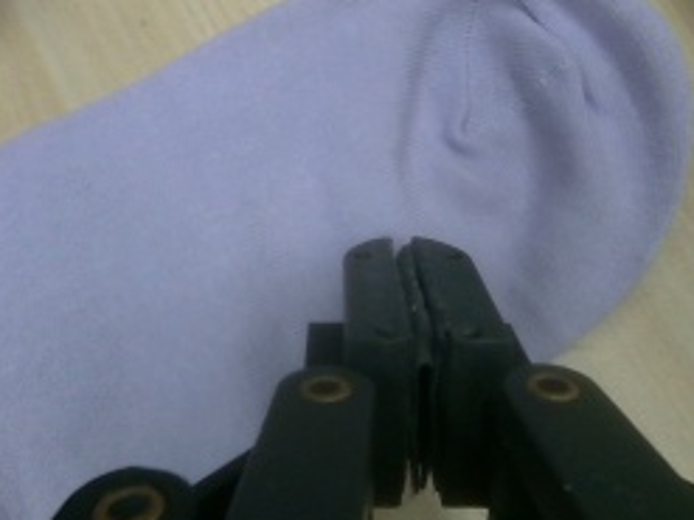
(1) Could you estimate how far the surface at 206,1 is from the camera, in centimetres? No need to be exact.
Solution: 13
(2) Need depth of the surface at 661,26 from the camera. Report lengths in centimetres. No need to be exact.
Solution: 13
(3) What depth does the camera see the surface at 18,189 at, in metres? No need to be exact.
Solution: 0.12
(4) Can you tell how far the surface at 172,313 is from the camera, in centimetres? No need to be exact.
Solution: 11
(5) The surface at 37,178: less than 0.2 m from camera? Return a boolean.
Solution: True
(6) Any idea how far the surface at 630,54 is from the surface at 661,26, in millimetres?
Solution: 10
